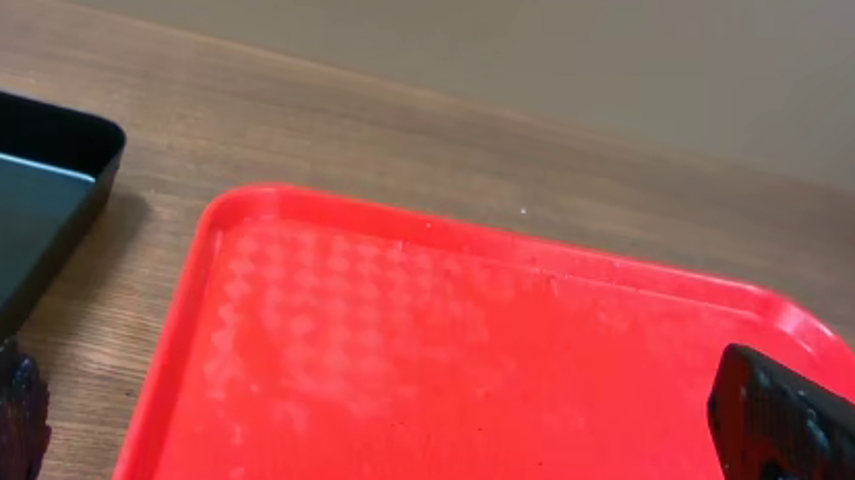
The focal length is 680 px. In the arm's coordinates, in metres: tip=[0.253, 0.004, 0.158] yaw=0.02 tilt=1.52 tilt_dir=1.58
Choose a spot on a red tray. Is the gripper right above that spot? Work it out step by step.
Red tray: pixel (421, 365)
Going straight down, the gripper lands: below the image
Offset right in the image ≈ 0.069 m
Offset up in the image ≈ 0.170 m
Image right, in the arm's axes = (cos(yaw), sin(yaw)) = (cos(0.02), sin(0.02)) = (1.000, 0.020)
Image up, in the arm's axes = (-sin(yaw), cos(yaw)) = (-0.020, 1.000)
Move = offset right · image right + offset up · image up = 0.069 · (1.000, 0.020) + 0.170 · (-0.020, 1.000) = (0.066, 0.171) m
Goal = tip + move = (0.253, 0.004) + (0.066, 0.171) = (0.319, 0.175) m
Length of the move = √(0.066² + 0.171²) = 0.183 m
Lined up (within 0.02 m)? 0.183 ≥ 0.02, so no
